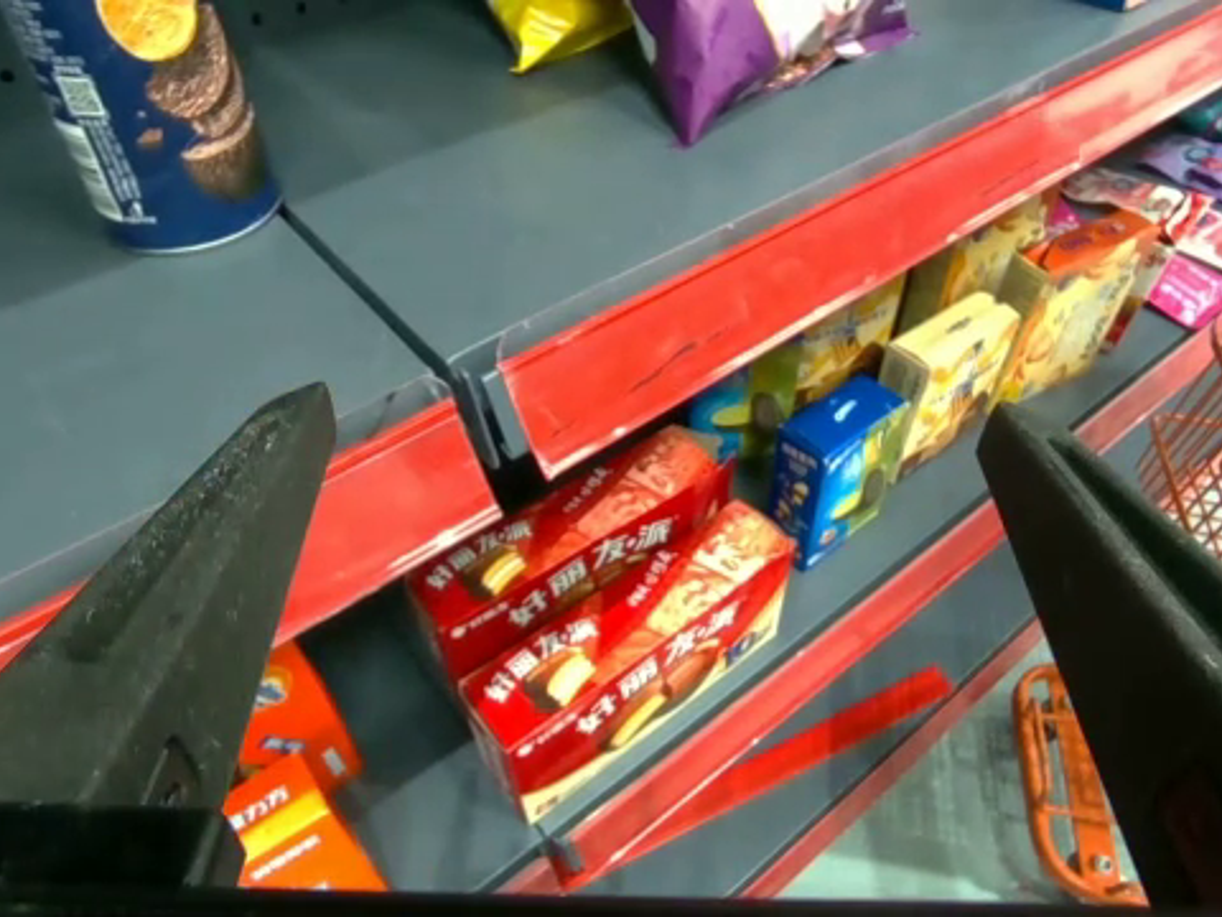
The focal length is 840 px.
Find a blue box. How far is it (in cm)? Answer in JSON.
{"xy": [841, 434], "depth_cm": 61.3}
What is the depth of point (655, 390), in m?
0.285
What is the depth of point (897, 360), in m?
0.667
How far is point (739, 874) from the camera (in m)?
0.895
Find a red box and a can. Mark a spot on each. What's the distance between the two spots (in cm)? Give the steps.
Red box: at (627, 658), depth: about 52.1 cm
Can: at (136, 64), depth: about 25.5 cm
Difference across the image: about 29.0 cm
Depth difference = 52.1 - 25.5 = 26.6 cm
Straight-line distance = sqrt(difference across the image^2 + depth difference^2) = sqrt(29.0^2 + 26.6^2) = 39.4 cm
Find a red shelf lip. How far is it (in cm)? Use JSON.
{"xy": [622, 368], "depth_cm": 27.8}
